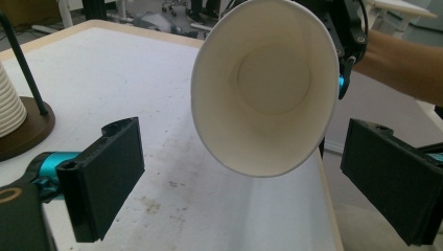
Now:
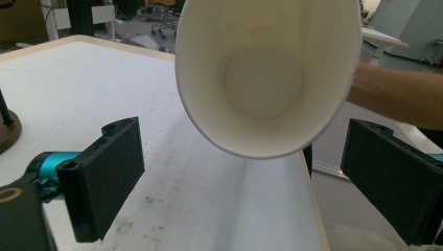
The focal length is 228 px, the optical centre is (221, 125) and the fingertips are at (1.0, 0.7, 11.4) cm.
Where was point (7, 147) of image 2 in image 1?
[46, 136]
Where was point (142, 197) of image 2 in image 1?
[166, 181]
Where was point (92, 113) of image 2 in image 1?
[115, 102]
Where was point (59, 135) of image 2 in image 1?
[88, 124]
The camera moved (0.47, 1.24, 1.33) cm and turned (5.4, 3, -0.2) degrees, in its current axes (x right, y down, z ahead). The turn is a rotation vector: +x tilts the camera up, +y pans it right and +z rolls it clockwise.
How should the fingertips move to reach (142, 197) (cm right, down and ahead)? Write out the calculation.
In image 1: (166, 181)
Lens distortion: small
Corrected for the turn = (166, 181) rotated by (-5.4, -3, 0.2) degrees = (151, 205)
Disparity in x = 151 - 142 = 9 px, too small to triangulate
Estimated depth ≈ 21.2 cm
Right of the camera = (x - centre x) · depth / focal length = (142 - 221) · 21.2 / 228 = -7.3 cm
Down from the camera = (y - centre y) · depth / focal length = (197 - 125) · 21.2 / 228 = 6.7 cm
From the fingertips = (right, down, depth) - fingertips = (-7.3, 6.7, 21.2) - (1.0, 0.7, 11.4) = (-8.3, 6.0, 9.8) cm
Would closing now pinch that exact spot? no
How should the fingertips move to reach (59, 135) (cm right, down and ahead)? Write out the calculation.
In image 1: (88, 124)
Lens distortion: small, but the shift is too small to rely on once the turn is undone
Estimated depth ≈ 25.9 cm
Right of the camera ≈ -18.7 cm
Down from the camera ≈ 1.1 cm
From the fingertips = (right, down, depth) - fingertips = (-18.7, 1.1, 25.9) - (1.0, 0.7, 11.4) = (-19.7, 0.4, 14.5) cm
Would closing now pinch that exact spot? no
